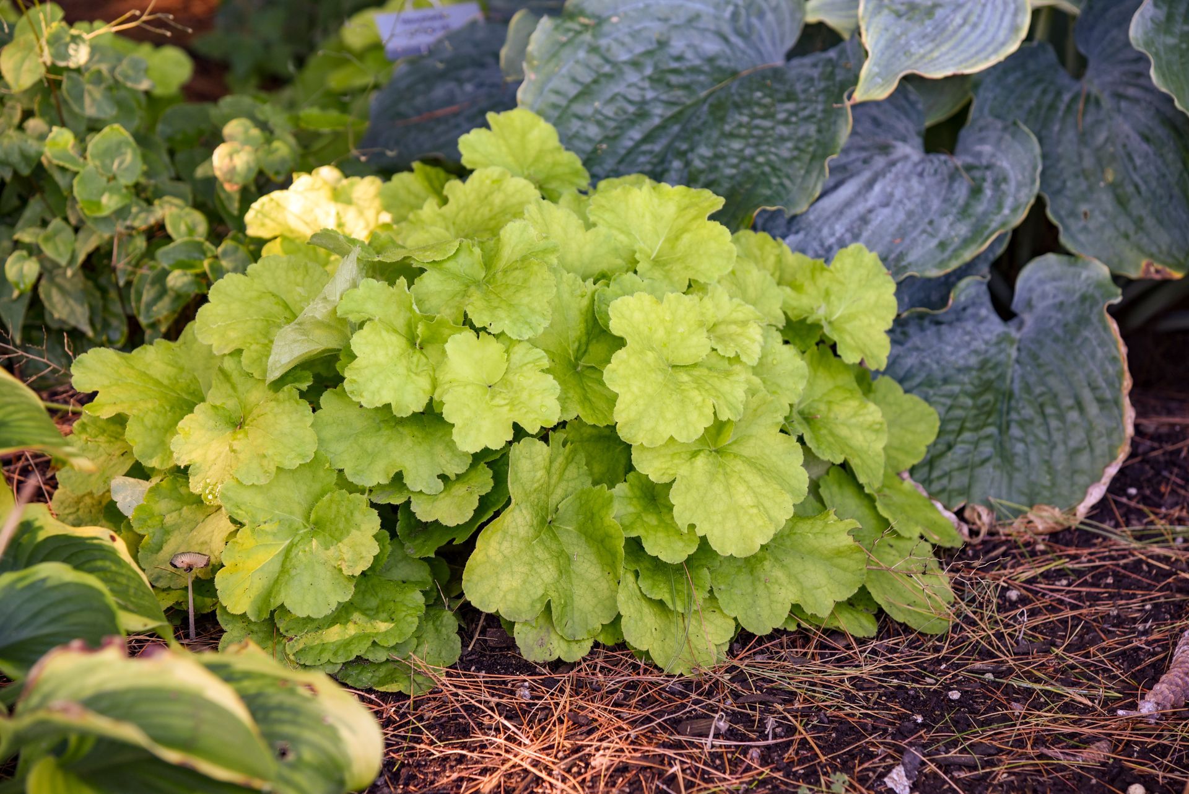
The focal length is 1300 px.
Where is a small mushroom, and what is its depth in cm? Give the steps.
Position in the image: (189, 570)
Edge pixels: (189, 552), (192, 641)
Size in the image = sqrt((192 - 189)^2 + (641 - 552)^2) = 89 px
Physical size ≈ 4.2 cm
Depth = focal length * physical size / size in the image = 1300 * 4.2 / 89 = 61.3 cm
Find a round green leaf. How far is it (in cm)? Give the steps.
Position in the image: (1020, 390)
Edge pixels: (996, 504), (1049, 254)
Size in the image = sqrt((1049 - 996)^2 + (504 - 254)^2) = 256 px
Physical size ≈ 15.3 cm
Depth = focal length * physical size / size in the image = 1300 * 15.3 / 256 = 77.7 cm
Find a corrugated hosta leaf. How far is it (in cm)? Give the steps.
Position in the image: (917, 191)
Edge pixels: (762, 223), (1038, 164)
Size in the image = sqrt((1038 - 762)^2 + (223 - 164)^2) = 282 px
Physical size ≈ 17.2 cm
Depth = focal length * physical size / size in the image = 1300 * 17.2 / 282 = 79.3 cm
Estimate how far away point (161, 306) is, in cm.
76.8
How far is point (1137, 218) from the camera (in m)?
0.802
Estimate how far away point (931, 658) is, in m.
0.650
